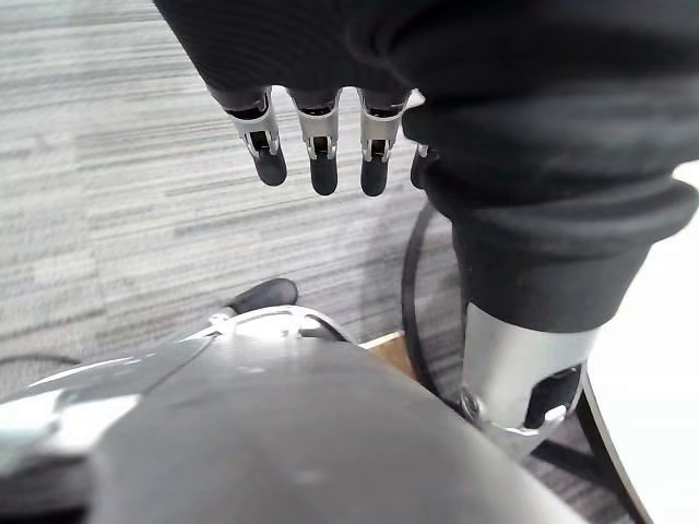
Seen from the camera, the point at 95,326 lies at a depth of 494 millimetres.
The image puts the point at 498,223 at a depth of 61 millimetres.
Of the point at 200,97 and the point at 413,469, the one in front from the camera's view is the point at 413,469.
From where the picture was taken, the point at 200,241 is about 542 millimetres away.
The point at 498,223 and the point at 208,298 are 544 millimetres apart.
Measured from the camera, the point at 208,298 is 531 millimetres away.
